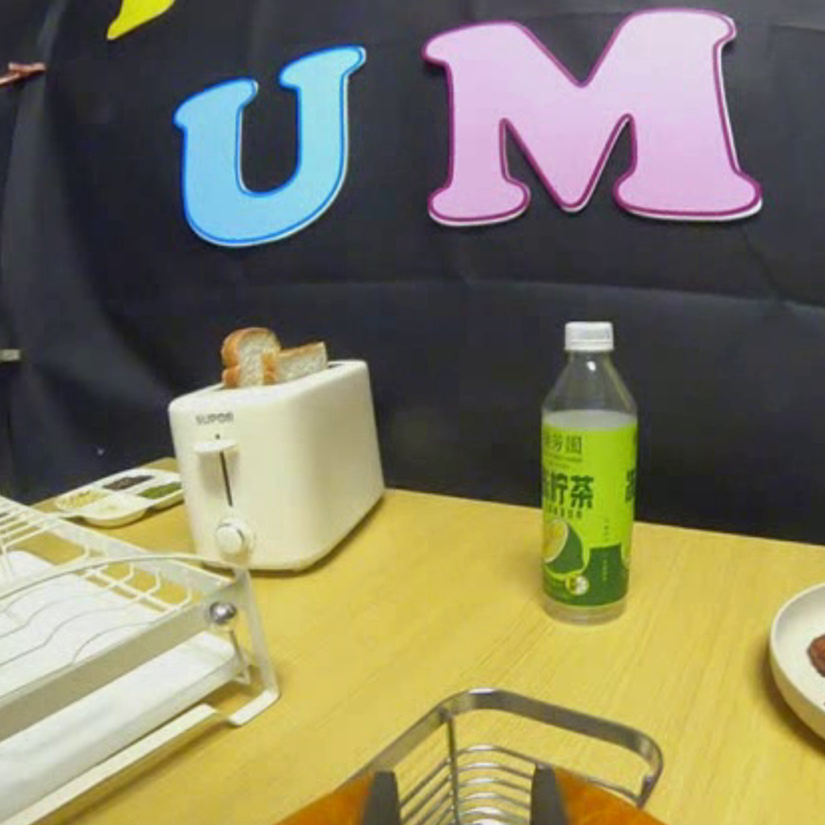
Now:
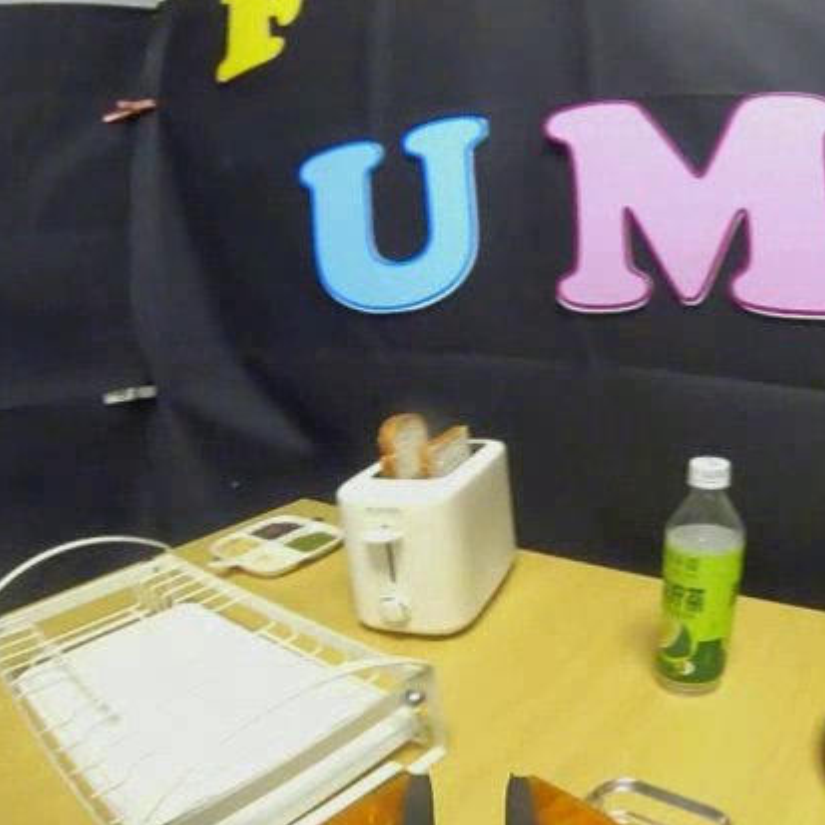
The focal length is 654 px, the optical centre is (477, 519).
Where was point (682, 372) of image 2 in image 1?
[564, 283]
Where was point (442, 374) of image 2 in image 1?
[309, 304]
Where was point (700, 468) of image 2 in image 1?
[577, 331]
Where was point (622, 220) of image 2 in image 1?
[499, 131]
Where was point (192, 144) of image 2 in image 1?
[75, 102]
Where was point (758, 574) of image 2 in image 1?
[657, 490]
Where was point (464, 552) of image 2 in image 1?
[312, 469]
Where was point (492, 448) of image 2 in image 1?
[352, 366]
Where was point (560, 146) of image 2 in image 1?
[438, 67]
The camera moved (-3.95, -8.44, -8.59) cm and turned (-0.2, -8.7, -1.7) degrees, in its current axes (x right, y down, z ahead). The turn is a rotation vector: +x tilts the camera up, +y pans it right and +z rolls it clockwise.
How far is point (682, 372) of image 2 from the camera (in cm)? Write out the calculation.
Same point in image 1: (564, 283)
Lens distortion: too large to triangulate
Depth by eye ≈ 69.1 cm
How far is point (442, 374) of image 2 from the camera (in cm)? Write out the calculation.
Same point in image 1: (309, 304)
Lens distortion: too large to triangulate
Depth by eye ≈ 85.5 cm
